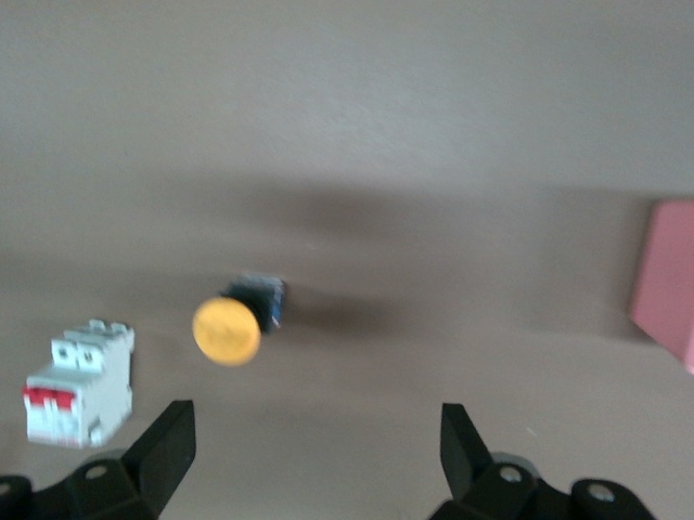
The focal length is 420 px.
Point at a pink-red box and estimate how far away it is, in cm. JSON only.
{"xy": [668, 281], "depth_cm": 28.1}
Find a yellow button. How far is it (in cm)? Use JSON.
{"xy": [227, 330], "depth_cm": 24.3}
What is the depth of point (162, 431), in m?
0.123
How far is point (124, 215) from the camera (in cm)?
30.8
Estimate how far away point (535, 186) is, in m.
0.300
